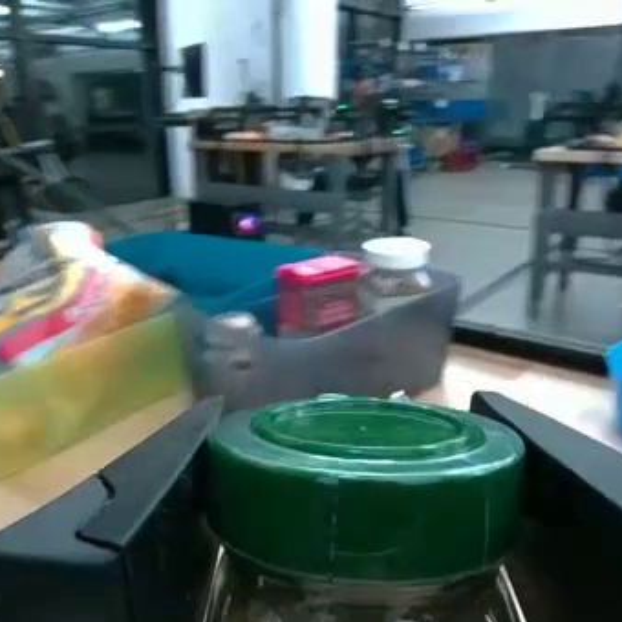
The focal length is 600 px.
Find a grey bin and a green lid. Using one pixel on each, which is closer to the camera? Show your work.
Grey bin: at (375, 357), depth ≈ 40.1 cm
Green lid: at (368, 485), depth ≈ 7.0 cm
Depths: 7.0 < 40.1
Answer: green lid
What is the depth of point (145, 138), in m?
5.244
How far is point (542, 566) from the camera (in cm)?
8.1
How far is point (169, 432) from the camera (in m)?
0.087
